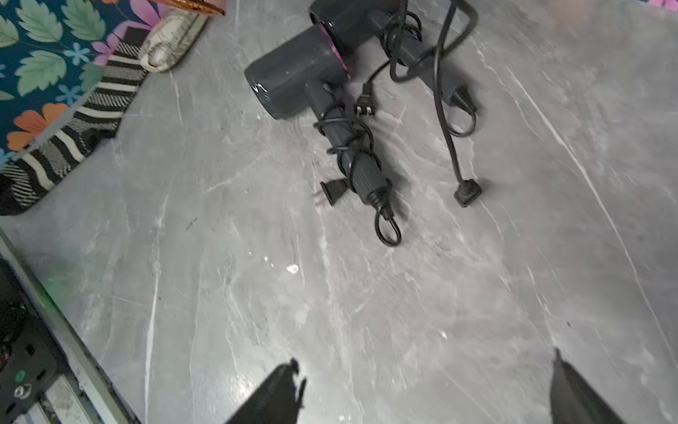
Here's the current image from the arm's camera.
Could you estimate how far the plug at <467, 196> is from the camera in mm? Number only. 367
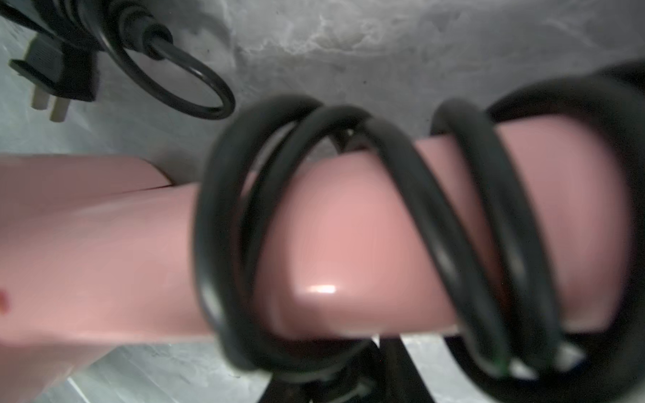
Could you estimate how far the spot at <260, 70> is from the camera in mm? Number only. 100
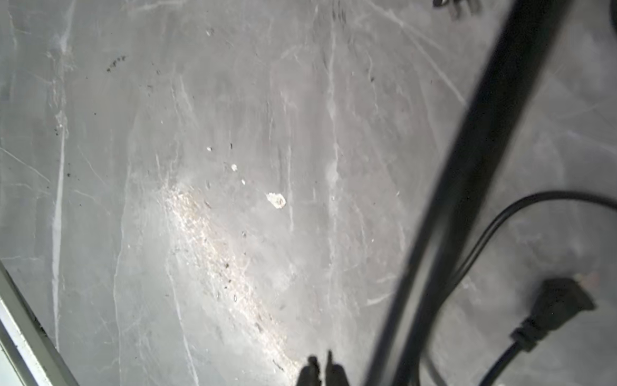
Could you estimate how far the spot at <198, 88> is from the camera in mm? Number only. 249
